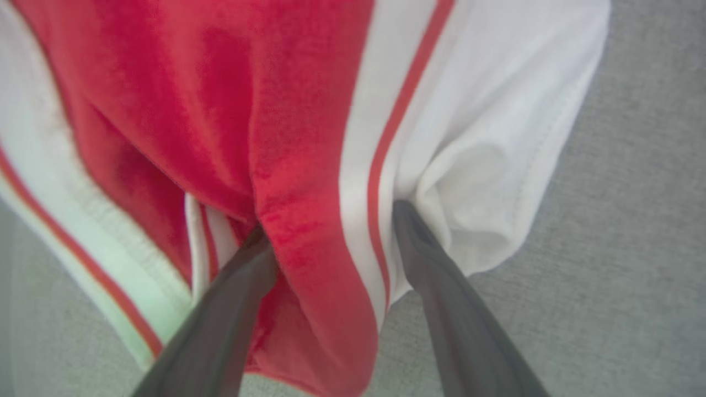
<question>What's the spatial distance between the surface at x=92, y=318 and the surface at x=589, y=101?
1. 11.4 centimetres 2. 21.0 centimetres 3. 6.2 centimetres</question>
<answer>2</answer>
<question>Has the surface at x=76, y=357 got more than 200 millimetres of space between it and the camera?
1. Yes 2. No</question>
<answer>2</answer>
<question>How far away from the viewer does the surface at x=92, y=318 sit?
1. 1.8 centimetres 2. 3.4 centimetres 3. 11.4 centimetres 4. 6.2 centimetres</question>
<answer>3</answer>
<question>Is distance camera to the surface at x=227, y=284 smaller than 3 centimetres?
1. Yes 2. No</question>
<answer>2</answer>
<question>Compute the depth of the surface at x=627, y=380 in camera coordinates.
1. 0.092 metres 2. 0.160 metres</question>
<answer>1</answer>
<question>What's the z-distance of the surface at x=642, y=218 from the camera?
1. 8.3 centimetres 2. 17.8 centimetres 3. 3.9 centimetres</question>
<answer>1</answer>
